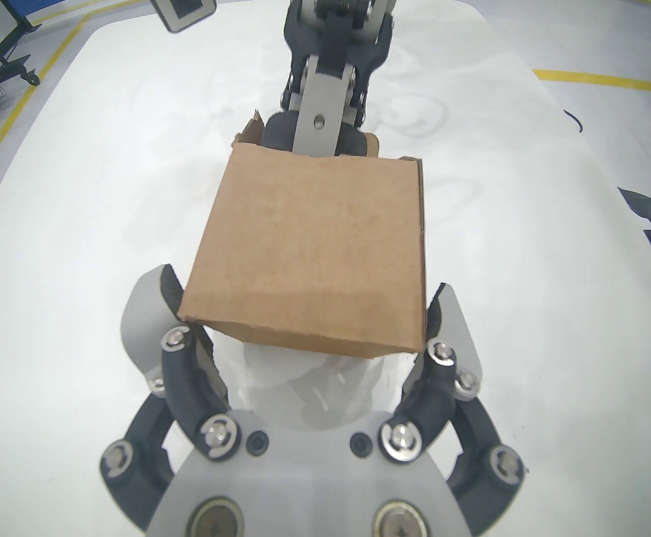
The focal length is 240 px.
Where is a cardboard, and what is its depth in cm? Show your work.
Location: (311, 256)
Edges: (208, 218), (423, 261)
Size in pixels = √((423 − 208)² + (261 − 218)²) = 219 px
Actual size ≈ 8.2 cm
Distance = focal length × actual size ÷ size in pixels = 240 × 8.2 ÷ 219 = 9.0 cm
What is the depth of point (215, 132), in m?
0.225
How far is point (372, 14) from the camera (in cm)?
9.8
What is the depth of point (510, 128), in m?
0.225
